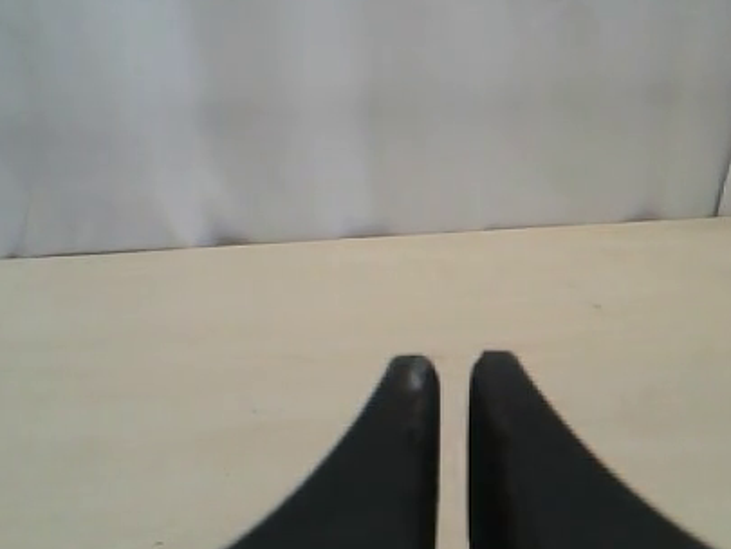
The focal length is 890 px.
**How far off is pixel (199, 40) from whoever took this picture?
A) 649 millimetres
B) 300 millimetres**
A

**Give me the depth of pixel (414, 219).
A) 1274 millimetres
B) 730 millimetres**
B

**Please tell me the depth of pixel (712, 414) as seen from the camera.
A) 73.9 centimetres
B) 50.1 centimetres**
B

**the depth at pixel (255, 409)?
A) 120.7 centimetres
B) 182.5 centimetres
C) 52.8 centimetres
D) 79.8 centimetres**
C

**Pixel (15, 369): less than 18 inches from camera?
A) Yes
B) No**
B

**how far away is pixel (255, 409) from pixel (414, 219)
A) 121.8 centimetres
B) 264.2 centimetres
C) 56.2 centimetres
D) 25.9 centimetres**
D

